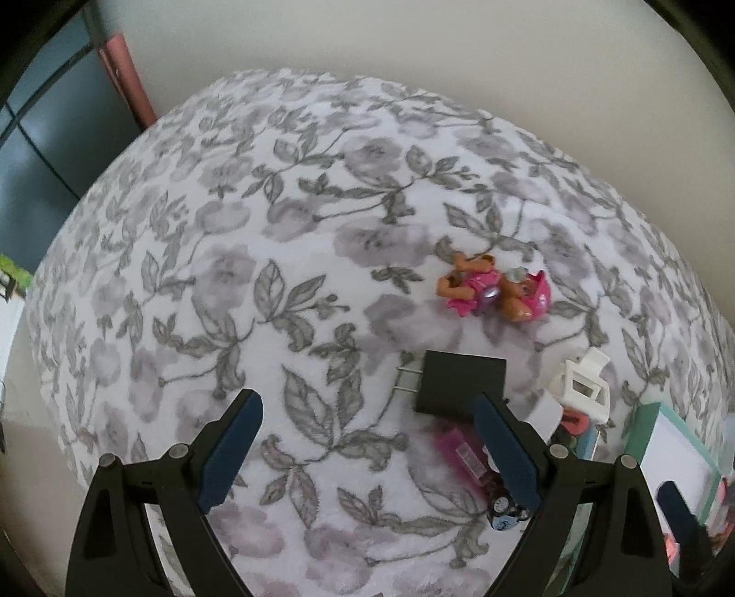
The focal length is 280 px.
Q1. Estimate the true distance between the grey floral cloth at [284, 257] and the black plug adapter at [462, 380]. Use centimeters.
A1. 16.0

Q2. How big is the depth gap between the spot at [582, 150] and the black plug adapter at [462, 380] (centimeters)?
A2. 10.9

Q3. which one closer to camera, the spot at [434, 117] or the spot at [432, 198]?
A3. spot at [432, 198]

Q4. In this picture, how far from the camera is the grey floral cloth at [284, 257] (centimeters)?
A4. 21.7

Q5. How much extra distance from the camera does the spot at [214, 122] have compared with the spot at [608, 299] (centimeters)?
A5. 12.2

